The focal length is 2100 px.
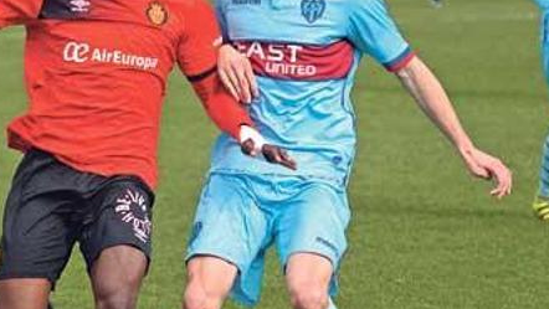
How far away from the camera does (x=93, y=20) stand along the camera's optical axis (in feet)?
22.9

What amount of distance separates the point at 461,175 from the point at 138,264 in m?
8.48

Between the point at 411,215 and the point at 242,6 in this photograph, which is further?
the point at 411,215

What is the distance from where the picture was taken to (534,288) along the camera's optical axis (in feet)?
34.6

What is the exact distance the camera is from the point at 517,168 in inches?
613

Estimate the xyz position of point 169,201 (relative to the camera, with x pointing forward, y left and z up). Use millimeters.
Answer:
(13921, 696, -313)

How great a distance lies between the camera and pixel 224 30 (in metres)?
7.33

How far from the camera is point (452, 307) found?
10.0 metres

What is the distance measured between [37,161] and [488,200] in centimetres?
716

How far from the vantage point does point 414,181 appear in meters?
14.8

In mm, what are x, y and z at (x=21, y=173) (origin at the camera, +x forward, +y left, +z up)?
(7088, 854, -63)

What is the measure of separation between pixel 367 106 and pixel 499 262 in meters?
8.70

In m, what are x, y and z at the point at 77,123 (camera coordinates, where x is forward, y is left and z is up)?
(7.02, 0.66, 0.10)

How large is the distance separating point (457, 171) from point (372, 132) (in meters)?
2.72

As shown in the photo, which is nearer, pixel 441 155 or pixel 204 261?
pixel 204 261

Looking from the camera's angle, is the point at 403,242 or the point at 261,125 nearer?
the point at 261,125

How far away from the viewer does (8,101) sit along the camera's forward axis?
2077 centimetres

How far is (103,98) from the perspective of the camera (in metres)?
7.01

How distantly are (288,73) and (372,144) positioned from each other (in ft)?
32.7

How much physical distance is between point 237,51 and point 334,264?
805mm

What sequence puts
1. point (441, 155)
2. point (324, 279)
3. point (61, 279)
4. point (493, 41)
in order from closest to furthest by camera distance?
point (324, 279)
point (61, 279)
point (441, 155)
point (493, 41)

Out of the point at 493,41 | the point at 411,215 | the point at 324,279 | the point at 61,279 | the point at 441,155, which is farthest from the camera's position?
the point at 493,41

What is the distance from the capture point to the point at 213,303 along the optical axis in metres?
6.81
